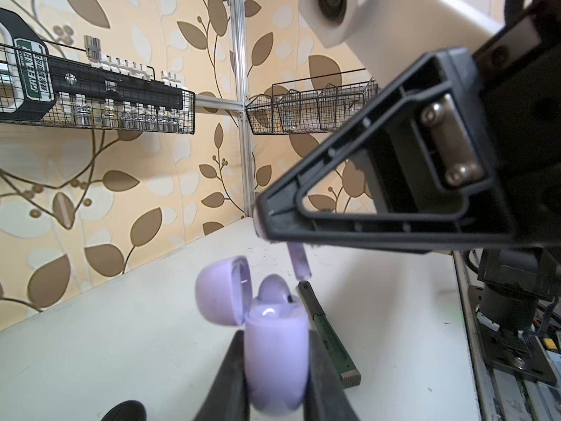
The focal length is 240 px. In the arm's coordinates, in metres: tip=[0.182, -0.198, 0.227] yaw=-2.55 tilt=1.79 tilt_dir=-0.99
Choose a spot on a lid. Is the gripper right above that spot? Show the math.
Lid: at (222, 288)
Where the gripper would land: (275, 346)
Gap right in the image: about -0.016 m
Gap up in the image: about -0.010 m (measured in the arm's xy plane; from this camera angle, the point appears above the landing spot)
Image right, in the arm's axes = (cos(yaw), sin(yaw)) = (cos(-2.55), sin(-2.55)) = (-0.830, -0.558)
Image up, in the arm's axes = (-sin(yaw), cos(yaw)) = (0.558, -0.830)
Move = gap right * image right + gap up * image up = -0.016 * (-0.830, -0.558) + (-0.010) * (0.558, -0.830) = (0.008, 0.017) m
New position = tip + move = (0.182, -0.198) + (0.008, 0.017) = (0.190, -0.181) m
Distance to move = sqrt(0.008^2 + 0.017^2) = 0.019 m
Lined up (within 0.02 m)? 0.019 < 0.02, so yes
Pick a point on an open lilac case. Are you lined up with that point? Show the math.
Open lilac case: at (276, 350)
Where the gripper would land: (275, 346)
Gap right in the image: about 0.002 m
Gap up in the image: about -0.024 m
Image right, in the arm's axes = (cos(yaw), sin(yaw)) = (cos(-2.55), sin(-2.55)) = (-0.830, -0.558)
Image up, in the arm's axes = (-sin(yaw), cos(yaw)) = (0.558, -0.830)
Move = gap right * image right + gap up * image up = 0.002 * (-0.830, -0.558) + (-0.024) * (0.558, -0.830) = (-0.015, 0.019) m
New position = tip + move = (0.182, -0.198) + (-0.015, 0.019) = (0.167, -0.179) m
Distance to move = sqrt((-0.015)^2 + 0.019^2) = 0.024 m
Lined up (within 0.02 m)? 0.024 >= 0.02, so no
